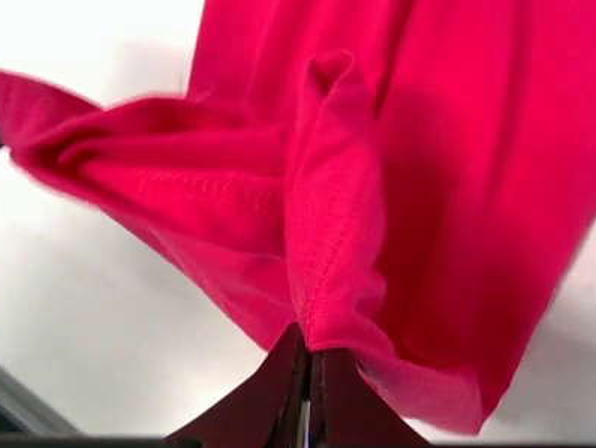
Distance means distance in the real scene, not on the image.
From pixel x=195, y=369, how far is pixel x=39, y=298? Tell me briefly.
Answer:
It's about 15.5 cm.
If you measured straight from pixel x=50, y=388 to pixel x=506, y=342 with a ruler, what would you get? Tell me briefly.
Answer:
Roughly 35.6 cm.
Tell me the distance from the viewpoint to pixel x=50, y=388. Tell me briefly.
Answer:
Around 44.6 cm.
Which has the larger distance to the camera, pixel x=506, y=342 or pixel x=141, y=375? Tell me briefly.
Answer:
I think pixel x=141, y=375.
Who's farther from the camera here, pixel x=39, y=298 or pixel x=162, y=66? Tell me briefly.
Answer:
The farther one is pixel x=39, y=298.
From where this photo was taken, how far away is pixel x=195, y=369? Tell me briefly.
Answer:
Its depth is about 34.4 cm.
Estimate the distance that separates pixel x=476, y=222 and pixel x=162, y=66. Tell me briefly.
Answer:
~18.7 cm
Give me the depth of pixel x=476, y=222. Tell me briefly.
Answer:
22.6 cm.
